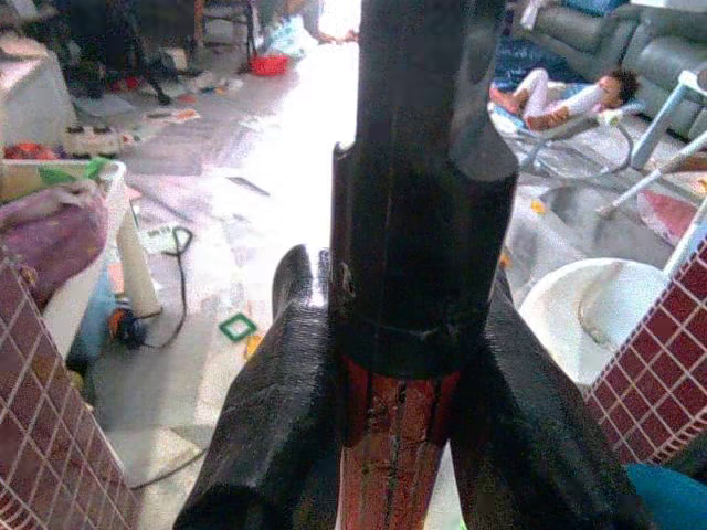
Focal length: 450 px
1. Find the black-capped red handle and give the pixel. Format: JSON
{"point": [396, 464]}
